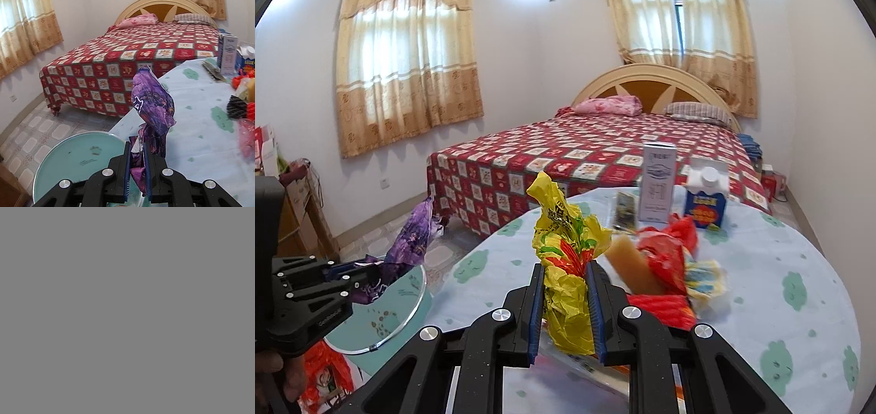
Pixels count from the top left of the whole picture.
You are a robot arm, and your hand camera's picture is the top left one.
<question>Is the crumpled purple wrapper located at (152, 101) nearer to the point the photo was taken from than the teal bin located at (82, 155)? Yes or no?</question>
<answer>Yes</answer>
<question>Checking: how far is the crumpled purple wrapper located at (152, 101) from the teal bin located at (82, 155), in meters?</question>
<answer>Around 0.245 m</answer>
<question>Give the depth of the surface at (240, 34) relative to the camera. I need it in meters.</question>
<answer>Around 1.651 m</answer>
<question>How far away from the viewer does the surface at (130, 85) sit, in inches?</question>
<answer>Around 31.3 in</answer>
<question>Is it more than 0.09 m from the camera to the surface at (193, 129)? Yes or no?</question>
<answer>Yes</answer>
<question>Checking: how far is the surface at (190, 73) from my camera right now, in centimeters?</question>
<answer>Around 37.8 cm</answer>
